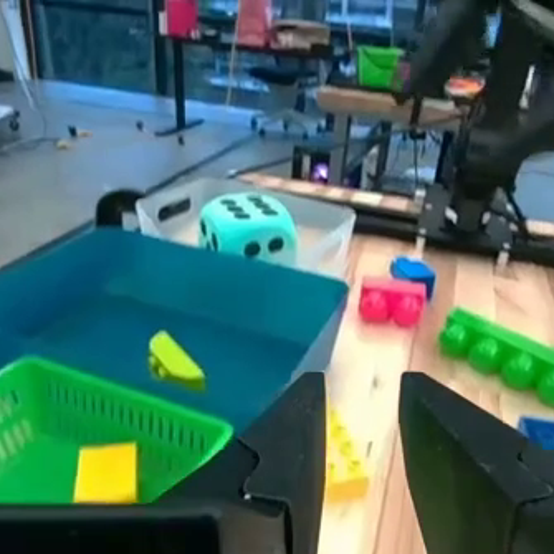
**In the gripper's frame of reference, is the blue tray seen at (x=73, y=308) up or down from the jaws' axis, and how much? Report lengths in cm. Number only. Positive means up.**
-11.7

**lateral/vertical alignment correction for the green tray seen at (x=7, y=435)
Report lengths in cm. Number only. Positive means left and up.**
[+20.6, -13.5]

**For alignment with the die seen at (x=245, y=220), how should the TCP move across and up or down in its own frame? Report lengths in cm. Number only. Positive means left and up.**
[+8.3, -4.5]

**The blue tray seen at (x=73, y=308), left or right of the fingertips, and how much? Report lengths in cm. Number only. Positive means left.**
+23.9

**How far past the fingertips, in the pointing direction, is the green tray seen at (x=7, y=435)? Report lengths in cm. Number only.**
18.5

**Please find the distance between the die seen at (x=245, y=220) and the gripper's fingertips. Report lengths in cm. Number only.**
41.6

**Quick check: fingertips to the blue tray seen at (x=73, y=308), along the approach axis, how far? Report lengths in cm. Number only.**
36.1

